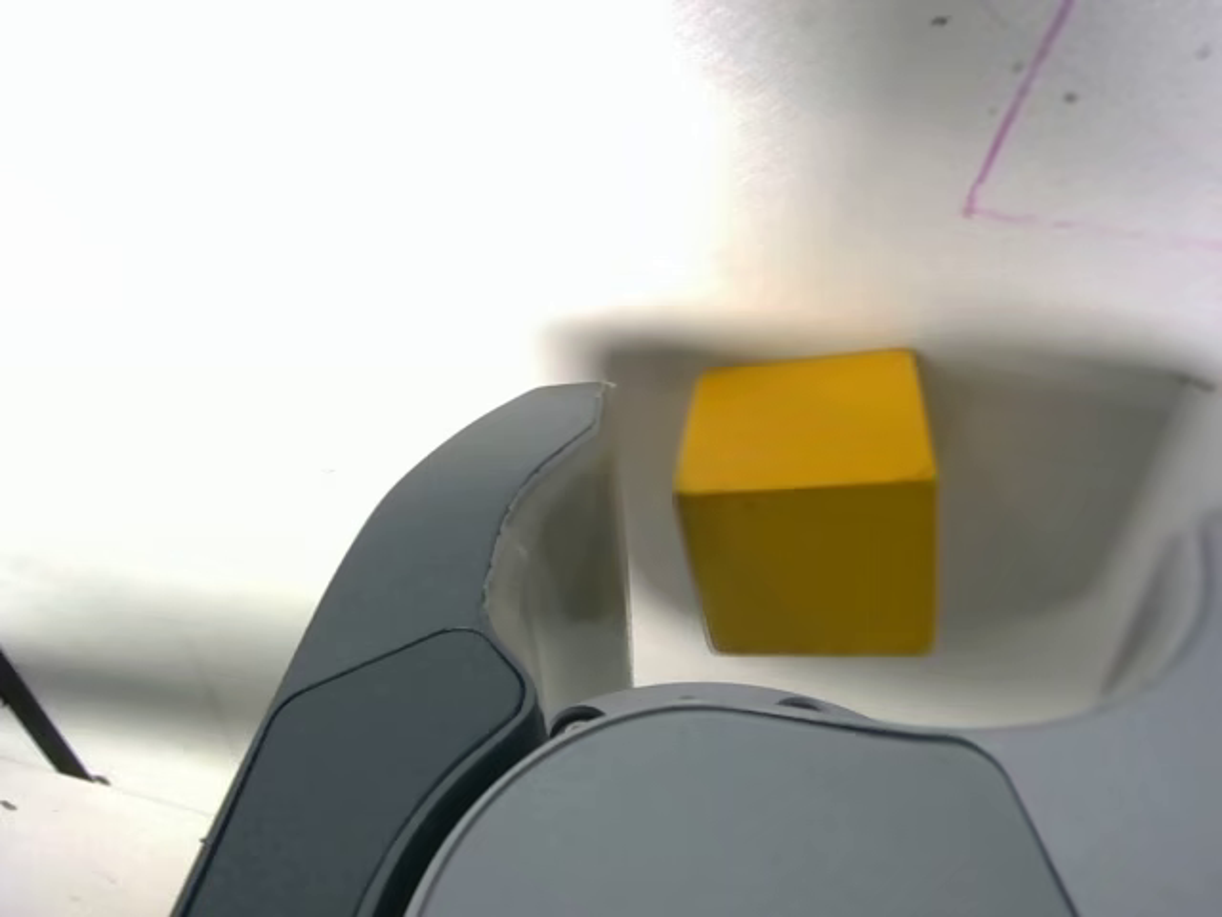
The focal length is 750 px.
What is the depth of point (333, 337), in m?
0.168
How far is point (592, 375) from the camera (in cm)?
16.0
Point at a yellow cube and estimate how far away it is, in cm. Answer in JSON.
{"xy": [808, 472], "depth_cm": 11.3}
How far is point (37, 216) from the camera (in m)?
0.165
